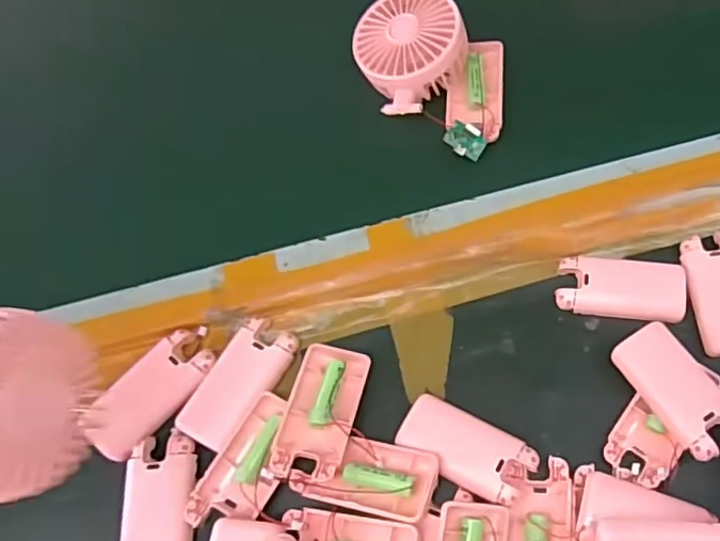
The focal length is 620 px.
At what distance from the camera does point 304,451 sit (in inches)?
16.69

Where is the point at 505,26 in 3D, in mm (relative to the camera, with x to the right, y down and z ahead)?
(154, -253, 641)

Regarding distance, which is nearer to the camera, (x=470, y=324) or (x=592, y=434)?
(x=592, y=434)

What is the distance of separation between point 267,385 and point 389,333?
0.093 meters

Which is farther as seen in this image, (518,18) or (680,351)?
(518,18)

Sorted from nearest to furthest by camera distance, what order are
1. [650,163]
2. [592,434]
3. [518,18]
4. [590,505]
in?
[590,505] → [592,434] → [650,163] → [518,18]

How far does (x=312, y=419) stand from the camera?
16.77 inches

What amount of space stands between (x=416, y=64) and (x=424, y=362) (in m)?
0.226

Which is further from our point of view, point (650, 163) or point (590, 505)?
point (650, 163)

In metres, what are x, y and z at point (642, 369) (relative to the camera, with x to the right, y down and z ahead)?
(0.195, 0.069, 0.396)

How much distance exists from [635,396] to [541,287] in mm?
108

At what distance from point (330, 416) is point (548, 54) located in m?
0.445

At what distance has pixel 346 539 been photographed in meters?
0.401

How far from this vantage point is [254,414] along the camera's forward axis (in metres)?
0.451

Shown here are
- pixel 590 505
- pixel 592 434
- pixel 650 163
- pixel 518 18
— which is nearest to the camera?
pixel 590 505

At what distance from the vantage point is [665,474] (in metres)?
0.369

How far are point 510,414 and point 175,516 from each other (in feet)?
0.761

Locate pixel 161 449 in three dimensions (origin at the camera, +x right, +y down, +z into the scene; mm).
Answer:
(-130, 124, 457)

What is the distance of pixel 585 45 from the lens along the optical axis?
0.621 m

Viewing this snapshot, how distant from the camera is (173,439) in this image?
0.452 meters

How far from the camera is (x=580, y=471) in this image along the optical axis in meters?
0.384

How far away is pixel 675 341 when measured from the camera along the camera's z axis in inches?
15.46

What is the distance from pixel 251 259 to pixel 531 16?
38.6 cm
